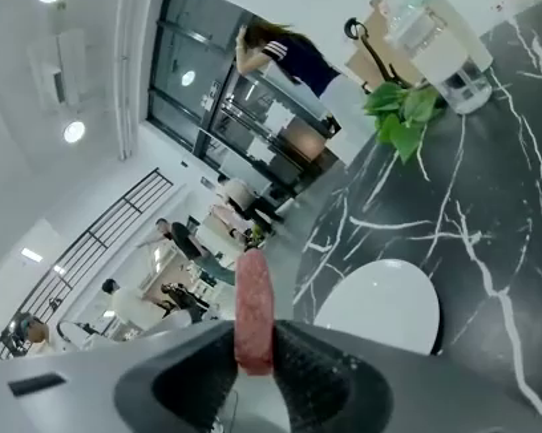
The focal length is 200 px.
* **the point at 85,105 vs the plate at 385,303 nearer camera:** The plate at 385,303.
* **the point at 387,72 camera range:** 1.33 metres.
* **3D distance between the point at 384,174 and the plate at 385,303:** 0.28 metres.
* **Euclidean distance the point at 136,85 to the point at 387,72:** 4.79 metres.
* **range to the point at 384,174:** 0.37 metres.
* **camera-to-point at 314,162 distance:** 3.86 metres.
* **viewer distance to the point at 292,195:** 4.55 metres.
